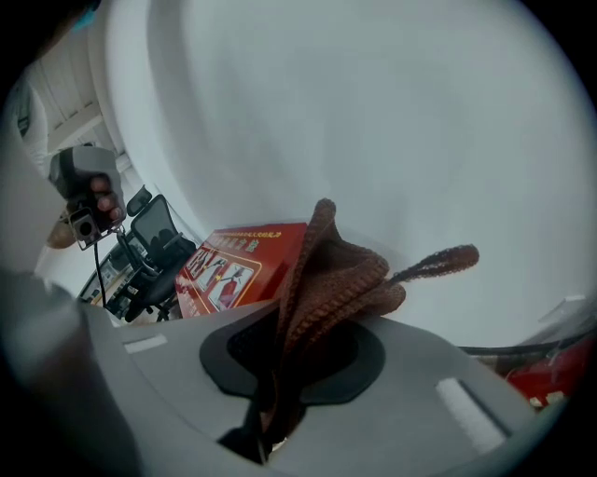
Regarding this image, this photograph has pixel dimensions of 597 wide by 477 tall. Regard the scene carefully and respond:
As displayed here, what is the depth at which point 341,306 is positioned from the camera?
0.067 meters

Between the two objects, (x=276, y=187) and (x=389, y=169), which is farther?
(x=276, y=187)

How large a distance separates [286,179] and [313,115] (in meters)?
0.082

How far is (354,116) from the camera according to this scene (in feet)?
0.297

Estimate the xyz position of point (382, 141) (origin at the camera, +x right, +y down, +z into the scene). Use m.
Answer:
(0.070, -0.079, 0.093)

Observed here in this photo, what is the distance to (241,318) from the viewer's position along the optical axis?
0.072 m

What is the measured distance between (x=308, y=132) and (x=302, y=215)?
0.106 m

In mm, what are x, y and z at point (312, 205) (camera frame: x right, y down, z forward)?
(19, -39, 176)

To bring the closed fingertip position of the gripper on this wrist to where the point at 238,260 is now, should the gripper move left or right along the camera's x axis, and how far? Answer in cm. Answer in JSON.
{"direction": "left", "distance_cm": 7.7}

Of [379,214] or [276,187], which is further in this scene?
[276,187]

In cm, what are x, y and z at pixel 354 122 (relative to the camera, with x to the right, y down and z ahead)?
(4.7, -9.5, 9.4)

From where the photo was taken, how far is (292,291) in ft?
0.269

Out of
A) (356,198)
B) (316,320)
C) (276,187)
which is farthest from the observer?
(276,187)

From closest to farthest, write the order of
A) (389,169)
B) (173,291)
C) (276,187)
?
(389,169) → (276,187) → (173,291)

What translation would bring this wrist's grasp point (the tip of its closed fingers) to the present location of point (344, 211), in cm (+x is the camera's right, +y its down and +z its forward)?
(6.1, -8.2, 5.1)

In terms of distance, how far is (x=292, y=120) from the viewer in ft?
0.385

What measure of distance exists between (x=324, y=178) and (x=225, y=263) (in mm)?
182

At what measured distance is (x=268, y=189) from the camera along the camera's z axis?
0.659ft

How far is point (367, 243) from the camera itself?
166mm

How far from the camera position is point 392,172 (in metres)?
0.105

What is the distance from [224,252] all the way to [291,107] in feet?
0.737

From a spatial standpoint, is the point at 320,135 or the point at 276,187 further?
the point at 276,187

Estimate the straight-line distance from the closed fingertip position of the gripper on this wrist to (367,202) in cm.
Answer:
12.2

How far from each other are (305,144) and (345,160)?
44 millimetres

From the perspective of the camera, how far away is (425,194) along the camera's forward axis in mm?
98

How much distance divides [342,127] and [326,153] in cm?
3.0

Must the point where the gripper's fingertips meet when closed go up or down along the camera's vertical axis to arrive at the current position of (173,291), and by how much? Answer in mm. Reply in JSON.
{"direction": "down", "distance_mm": 283}
